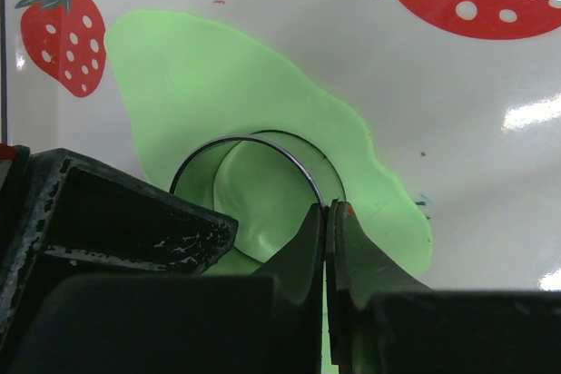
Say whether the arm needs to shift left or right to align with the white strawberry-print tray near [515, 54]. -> Right
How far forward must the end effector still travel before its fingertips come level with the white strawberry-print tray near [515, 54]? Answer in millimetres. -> Around 43 millimetres
